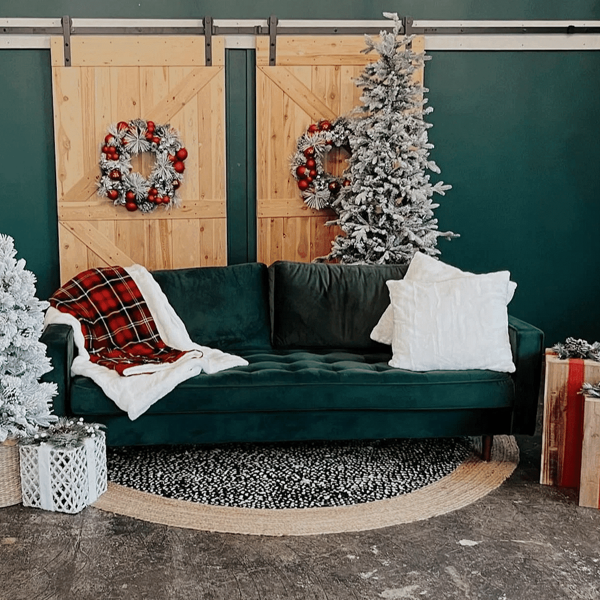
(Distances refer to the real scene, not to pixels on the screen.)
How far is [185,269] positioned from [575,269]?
110 inches

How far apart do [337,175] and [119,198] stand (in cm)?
142

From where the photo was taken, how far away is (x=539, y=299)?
546 cm

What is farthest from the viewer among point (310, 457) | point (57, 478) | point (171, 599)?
point (310, 457)

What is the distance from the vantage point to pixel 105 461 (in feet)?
11.0

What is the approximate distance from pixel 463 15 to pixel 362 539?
11.9 feet

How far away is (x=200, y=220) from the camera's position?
199 inches

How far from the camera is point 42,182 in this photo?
4.97 metres

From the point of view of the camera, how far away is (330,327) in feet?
13.6

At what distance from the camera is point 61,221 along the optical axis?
4922 mm

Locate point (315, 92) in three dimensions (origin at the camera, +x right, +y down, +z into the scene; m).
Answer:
(0.10, -1.35, 5.01)

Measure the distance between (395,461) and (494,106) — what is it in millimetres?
2706

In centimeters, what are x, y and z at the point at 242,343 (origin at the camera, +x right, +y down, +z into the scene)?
(-31, 23, 414)

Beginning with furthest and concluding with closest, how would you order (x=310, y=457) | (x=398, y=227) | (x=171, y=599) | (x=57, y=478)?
(x=398, y=227), (x=310, y=457), (x=57, y=478), (x=171, y=599)

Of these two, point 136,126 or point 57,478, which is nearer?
point 57,478

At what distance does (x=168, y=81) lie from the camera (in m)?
4.88

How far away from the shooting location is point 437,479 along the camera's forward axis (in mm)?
3496

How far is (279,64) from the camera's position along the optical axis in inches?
196

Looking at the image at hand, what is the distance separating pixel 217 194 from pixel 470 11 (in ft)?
6.75

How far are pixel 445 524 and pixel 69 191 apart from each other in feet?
10.4

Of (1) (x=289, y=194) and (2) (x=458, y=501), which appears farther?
(1) (x=289, y=194)

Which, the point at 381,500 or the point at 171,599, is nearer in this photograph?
the point at 171,599

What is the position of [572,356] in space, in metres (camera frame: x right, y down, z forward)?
(1.17, 0.24, 3.38)
